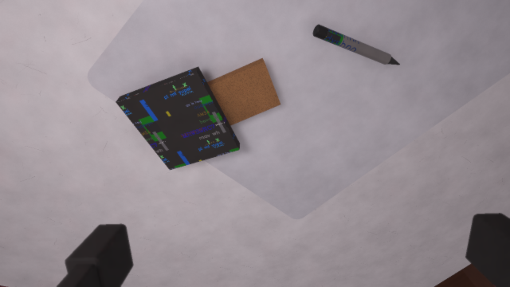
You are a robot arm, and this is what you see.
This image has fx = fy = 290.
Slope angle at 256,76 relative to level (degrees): 0 degrees
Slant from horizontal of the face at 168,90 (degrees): 10 degrees
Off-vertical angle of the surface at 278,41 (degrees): 90 degrees
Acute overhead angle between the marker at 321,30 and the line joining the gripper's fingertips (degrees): 24 degrees
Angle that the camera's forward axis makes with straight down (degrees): 36 degrees
